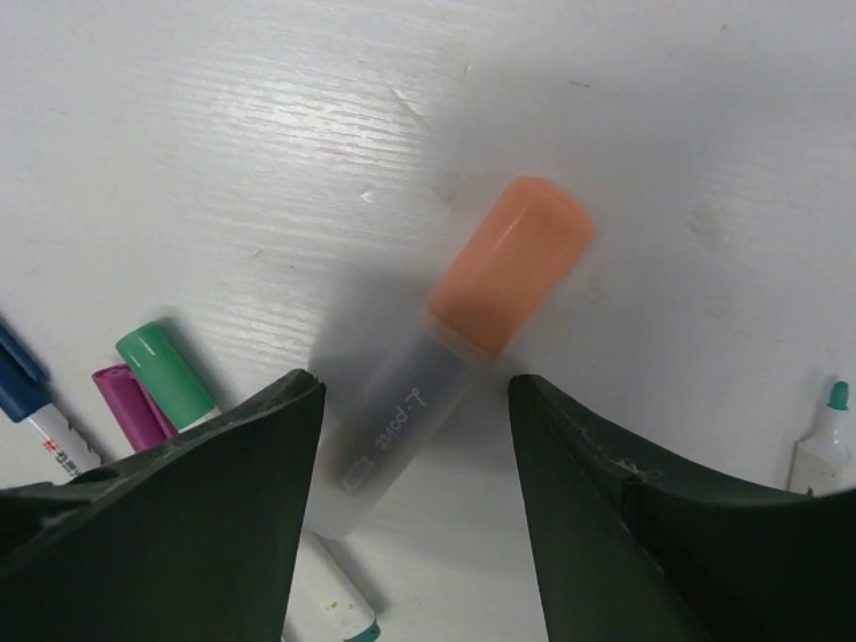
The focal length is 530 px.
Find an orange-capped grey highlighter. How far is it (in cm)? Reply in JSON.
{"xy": [537, 233], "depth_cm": 12.2}
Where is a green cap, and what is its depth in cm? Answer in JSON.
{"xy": [147, 351], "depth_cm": 14.4}
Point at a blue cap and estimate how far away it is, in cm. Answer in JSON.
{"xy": [22, 377], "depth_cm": 15.4}
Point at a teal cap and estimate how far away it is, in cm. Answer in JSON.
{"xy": [839, 395], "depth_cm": 14.2}
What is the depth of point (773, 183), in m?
0.129
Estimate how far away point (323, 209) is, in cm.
13.9
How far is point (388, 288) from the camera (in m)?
0.144
